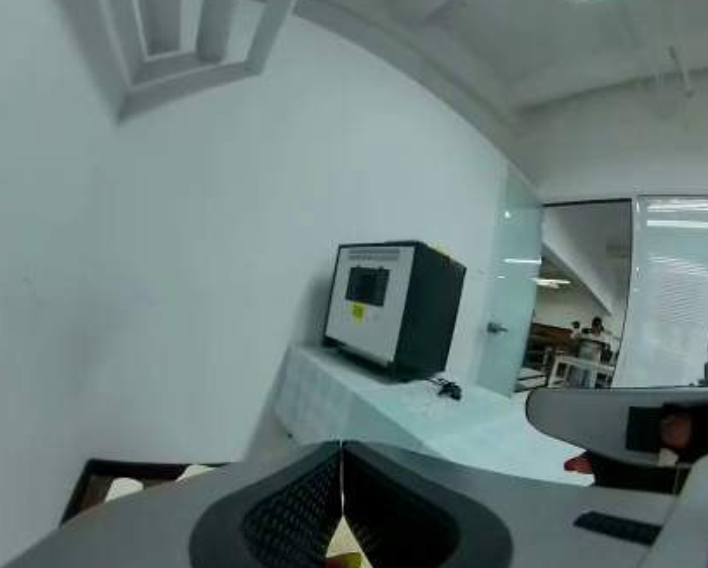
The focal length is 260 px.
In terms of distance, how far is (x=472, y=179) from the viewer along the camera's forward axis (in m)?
1.799

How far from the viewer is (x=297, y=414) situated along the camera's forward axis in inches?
38.45

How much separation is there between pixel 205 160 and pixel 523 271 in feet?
8.036

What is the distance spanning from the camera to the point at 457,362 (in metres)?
1.775

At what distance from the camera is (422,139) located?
1548mm

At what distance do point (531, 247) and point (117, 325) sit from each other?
117.02 inches

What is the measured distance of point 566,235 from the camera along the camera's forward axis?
2.624 metres

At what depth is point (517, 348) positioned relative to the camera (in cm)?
215.1

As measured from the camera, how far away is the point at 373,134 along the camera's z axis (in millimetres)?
1374

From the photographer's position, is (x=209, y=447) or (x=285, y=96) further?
(x=285, y=96)

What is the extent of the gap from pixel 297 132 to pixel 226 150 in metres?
0.347

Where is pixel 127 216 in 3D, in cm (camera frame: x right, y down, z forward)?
(-88.6, -29.1, 82.8)

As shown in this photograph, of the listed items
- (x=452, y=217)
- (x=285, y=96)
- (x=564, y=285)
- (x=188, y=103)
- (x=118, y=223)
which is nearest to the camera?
(x=118, y=223)

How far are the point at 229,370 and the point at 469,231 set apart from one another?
5.662 feet

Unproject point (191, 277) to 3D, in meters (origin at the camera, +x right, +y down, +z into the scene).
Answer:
(-0.664, -0.040, 0.969)

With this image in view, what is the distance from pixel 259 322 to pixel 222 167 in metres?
0.697

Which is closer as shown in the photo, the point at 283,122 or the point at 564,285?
the point at 283,122

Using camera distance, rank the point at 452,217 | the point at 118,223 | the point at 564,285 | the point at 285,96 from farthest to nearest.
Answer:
the point at 564,285 > the point at 452,217 > the point at 285,96 > the point at 118,223

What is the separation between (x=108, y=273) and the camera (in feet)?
2.604

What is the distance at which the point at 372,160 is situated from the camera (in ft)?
4.508

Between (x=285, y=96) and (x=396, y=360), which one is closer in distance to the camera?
(x=396, y=360)

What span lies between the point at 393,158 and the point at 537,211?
172.4 centimetres

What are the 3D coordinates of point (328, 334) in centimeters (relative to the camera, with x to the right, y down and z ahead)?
(-10.8, 21.7, 110.7)
